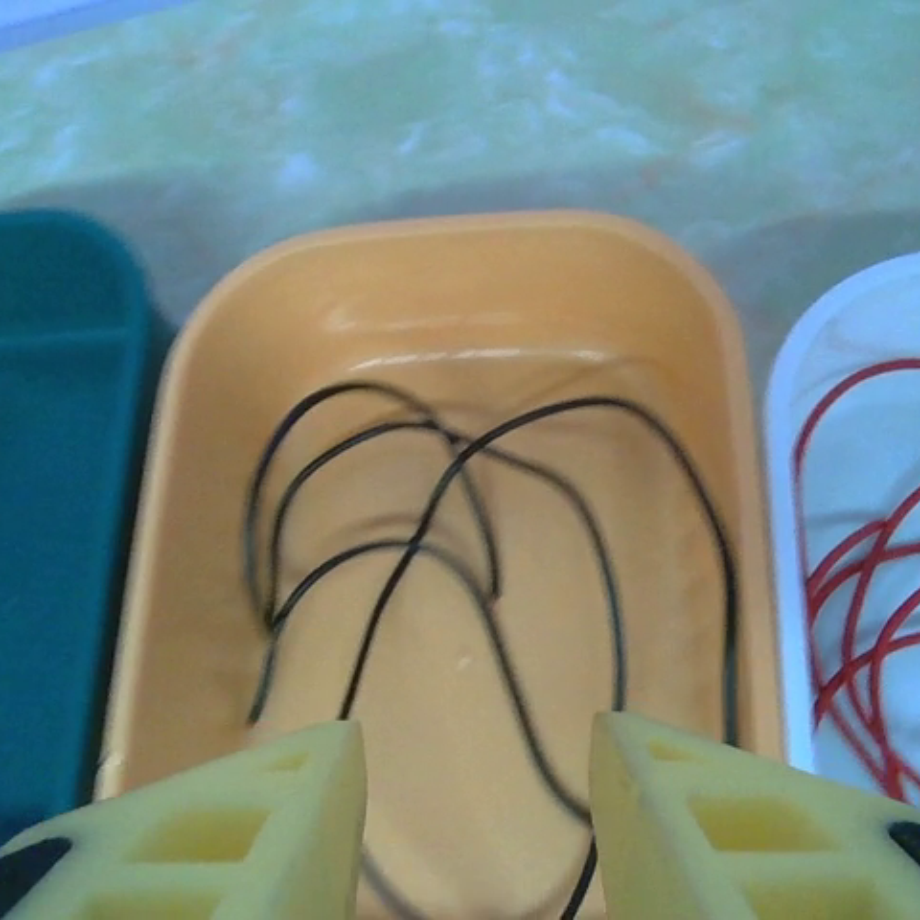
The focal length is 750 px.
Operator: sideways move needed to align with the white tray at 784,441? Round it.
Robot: right by 0.08 meters
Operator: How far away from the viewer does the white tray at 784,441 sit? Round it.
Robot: around 0.18 meters
